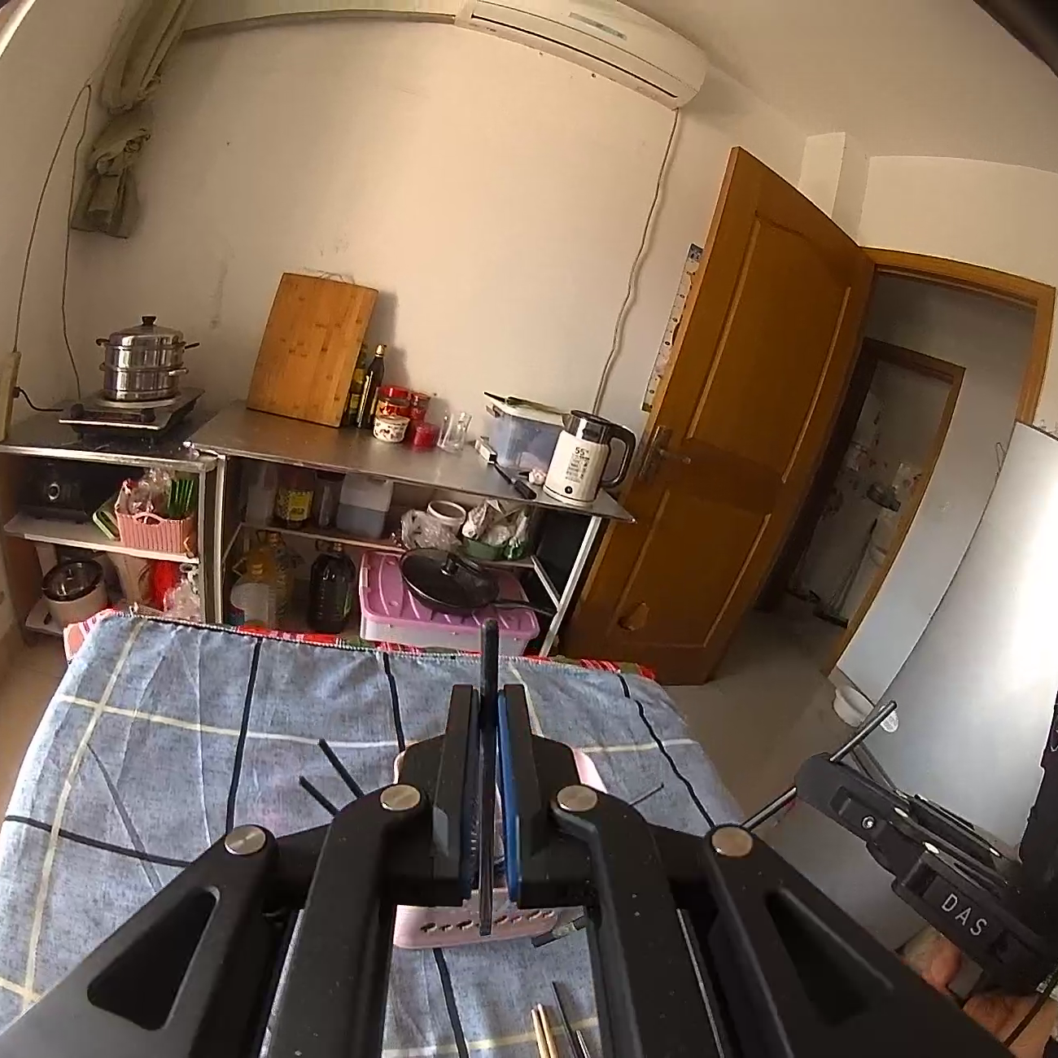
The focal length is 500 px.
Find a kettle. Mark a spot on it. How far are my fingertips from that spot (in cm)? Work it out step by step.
Where the fingertips would meet: at (490, 699), depth ≈ 13.1 cm
Kettle: at (585, 439), depth ≈ 127.2 cm
Ahead = object depth - fingertip depth = 127.2 - 13.1 = 114.1 cm
Right of the fingertips ≈ 24.8 cm
Down from the fingertips ≈ -37.8 cm
Straight-line distance = √(ahead² + right² + down²) = √(114.1² + 24.8² + (-37.8)²) = 122.7 cm
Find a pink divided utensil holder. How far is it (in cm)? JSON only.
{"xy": [146, 531], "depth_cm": 106.3}
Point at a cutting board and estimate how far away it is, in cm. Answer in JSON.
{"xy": [318, 321], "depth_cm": 130.7}
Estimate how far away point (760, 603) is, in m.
3.039
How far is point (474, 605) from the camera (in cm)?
143.9
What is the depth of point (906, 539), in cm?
207.6
